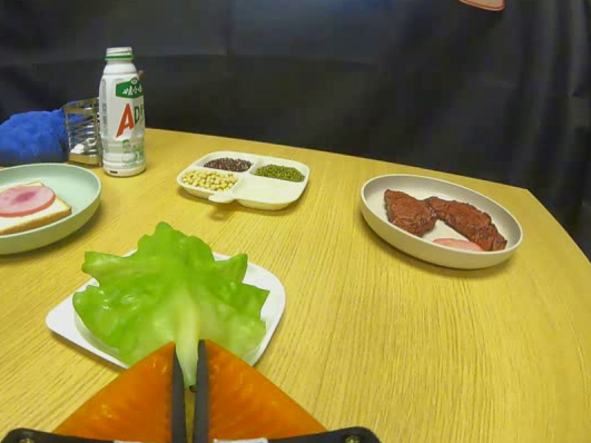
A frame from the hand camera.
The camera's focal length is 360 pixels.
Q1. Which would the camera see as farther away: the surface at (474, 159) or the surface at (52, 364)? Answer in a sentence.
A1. Checking the surface at (474, 159) against the surface at (52, 364), the farther from the camera turns out to be the surface at (474, 159).

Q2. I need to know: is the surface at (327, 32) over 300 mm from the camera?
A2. yes

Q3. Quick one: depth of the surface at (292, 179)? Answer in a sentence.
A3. Seen from the camera, the surface at (292, 179) lies at a depth of 485 mm.

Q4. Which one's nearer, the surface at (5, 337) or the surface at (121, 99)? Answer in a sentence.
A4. The nearer to the camera, of the surface at (5, 337) and the surface at (121, 99), is the surface at (5, 337).

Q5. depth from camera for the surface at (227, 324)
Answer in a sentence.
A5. Seen from the camera, the surface at (227, 324) lies at a depth of 170 mm.

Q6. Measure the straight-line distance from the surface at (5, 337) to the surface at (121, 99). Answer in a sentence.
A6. The surface at (121, 99) lies at a distance from the surface at (5, 337) of about 368 mm.

